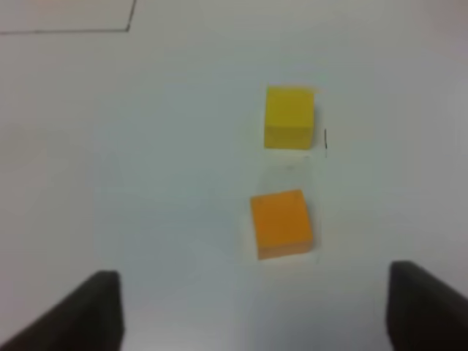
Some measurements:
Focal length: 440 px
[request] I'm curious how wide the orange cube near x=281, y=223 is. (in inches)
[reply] 1.6 inches.
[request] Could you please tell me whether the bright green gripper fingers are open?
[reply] The gripper fingers are open, but they are dark rather than bright green.
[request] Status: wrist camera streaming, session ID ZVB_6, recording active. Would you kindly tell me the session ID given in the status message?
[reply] The session ID is ZVB_6.
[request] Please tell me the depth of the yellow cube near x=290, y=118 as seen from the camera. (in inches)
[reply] 14.4 inches.
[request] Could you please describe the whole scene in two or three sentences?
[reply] A yellow cube and an orange cube rest on a pale, mostly empty surface. Two dark, blurry gripper fingers reach in from the bottom corners, and thin dark lines run across the surface near the top left.
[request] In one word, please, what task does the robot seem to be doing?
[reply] Stacking
